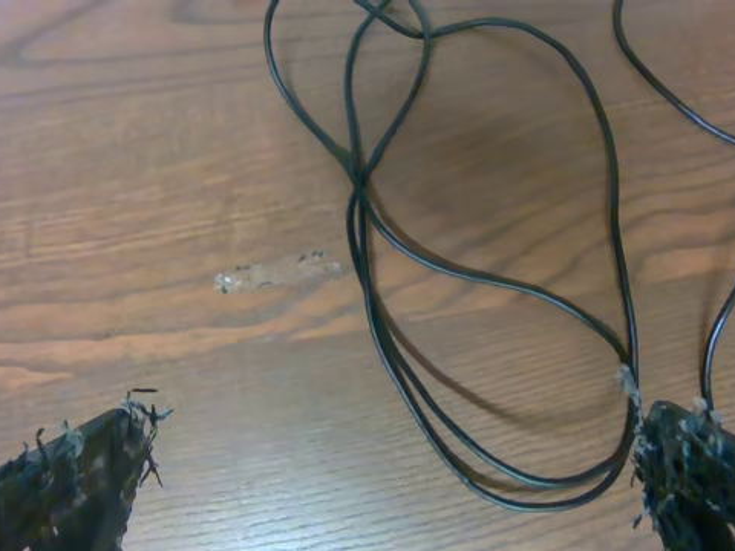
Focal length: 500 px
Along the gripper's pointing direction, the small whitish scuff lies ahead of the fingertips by 0.220 m.
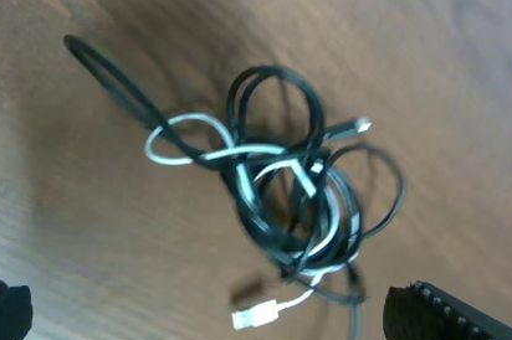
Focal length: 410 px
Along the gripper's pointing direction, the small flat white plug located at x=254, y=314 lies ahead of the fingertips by 0.118 m.
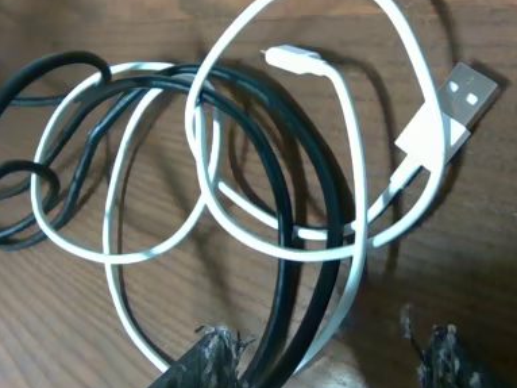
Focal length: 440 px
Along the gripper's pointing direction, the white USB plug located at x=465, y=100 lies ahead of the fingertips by 0.039 m.
